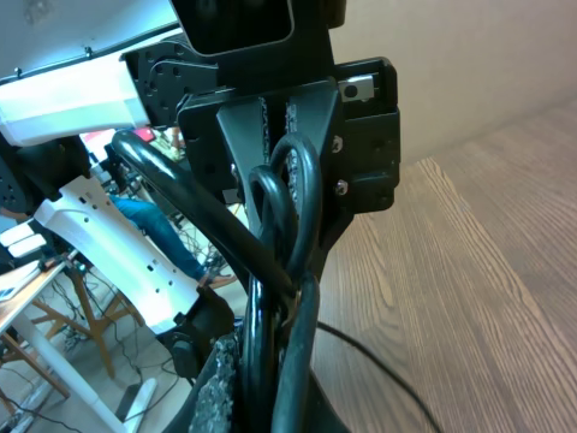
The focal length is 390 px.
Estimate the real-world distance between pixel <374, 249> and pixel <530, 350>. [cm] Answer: 31.5
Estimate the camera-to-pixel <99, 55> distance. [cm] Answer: 30.2
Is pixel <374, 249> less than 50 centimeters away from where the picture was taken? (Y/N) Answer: N
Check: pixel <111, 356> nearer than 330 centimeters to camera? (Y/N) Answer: Y
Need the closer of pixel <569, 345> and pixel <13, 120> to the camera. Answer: pixel <13, 120>
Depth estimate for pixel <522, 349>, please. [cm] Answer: 43.1
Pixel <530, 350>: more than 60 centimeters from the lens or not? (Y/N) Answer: N
